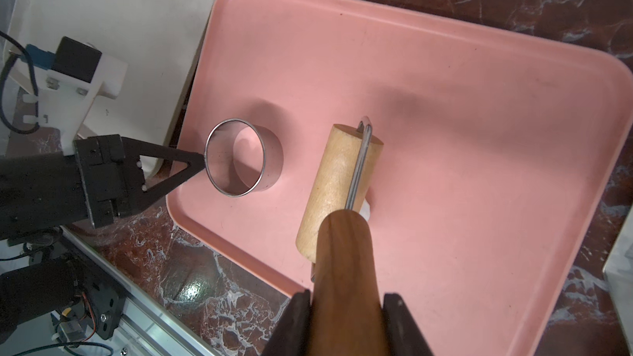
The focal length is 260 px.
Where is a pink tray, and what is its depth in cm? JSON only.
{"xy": [502, 114], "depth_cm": 21.0}
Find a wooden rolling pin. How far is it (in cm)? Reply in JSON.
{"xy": [328, 195], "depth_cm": 17.7}
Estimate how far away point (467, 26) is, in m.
0.211
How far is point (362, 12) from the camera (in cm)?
24.4
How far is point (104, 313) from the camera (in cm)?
34.6
